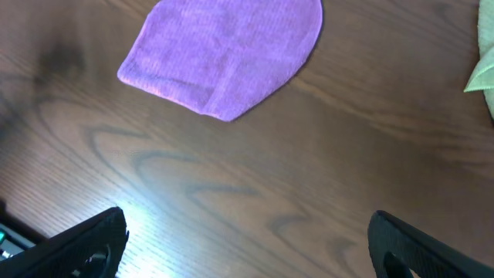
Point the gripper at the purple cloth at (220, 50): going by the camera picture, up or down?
Up

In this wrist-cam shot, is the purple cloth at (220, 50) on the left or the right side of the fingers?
Left

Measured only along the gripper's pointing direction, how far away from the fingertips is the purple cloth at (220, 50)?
Roughly 386 millimeters

